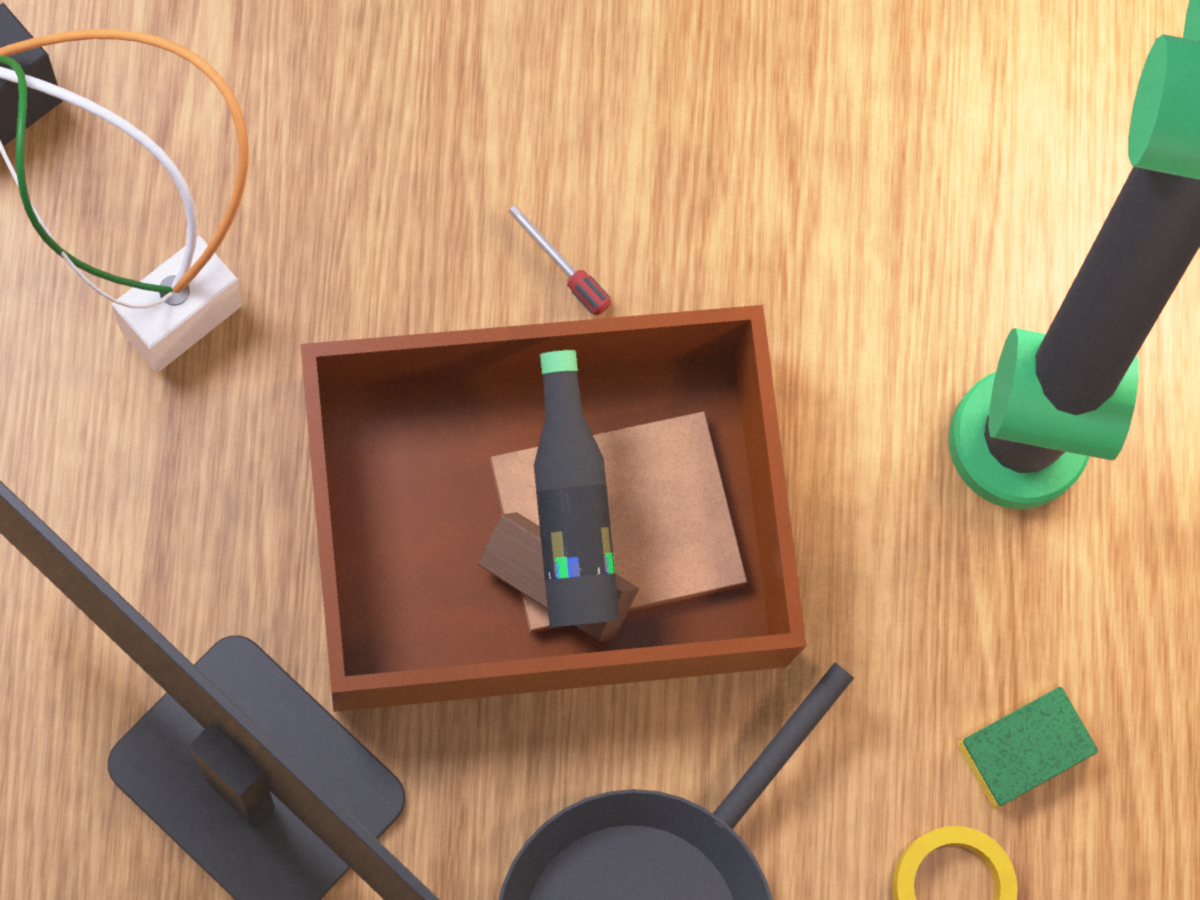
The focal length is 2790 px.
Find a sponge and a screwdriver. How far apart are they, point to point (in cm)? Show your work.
Sponge: at (1027, 747), depth ≈ 244.3 cm
Screwdriver: at (576, 279), depth ≈ 251.4 cm
Difference in the image plane ≈ 57.2 cm
Depth difference = 251.4 - 244.3 = 7.1 cm
Distance = sqrt(difference in the image plane^2 + depth difference^2) = sqrt(57.2^2 + 7.1^2) = 57.6 cm
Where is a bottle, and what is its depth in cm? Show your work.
Location: (572, 505)
Opposite edges: (557, 351), (584, 623)
Size in the image = sqrt((584 - 557)^2 + (623 - 351)^2) = 273 px
Physical size ≈ 23.1 cm
Depth = focal length * physical size / size in the image = 2790 * 23.1 / 273 = 236.1 cm
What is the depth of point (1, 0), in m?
2.55
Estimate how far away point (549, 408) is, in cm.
236.3
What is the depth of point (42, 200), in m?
2.51
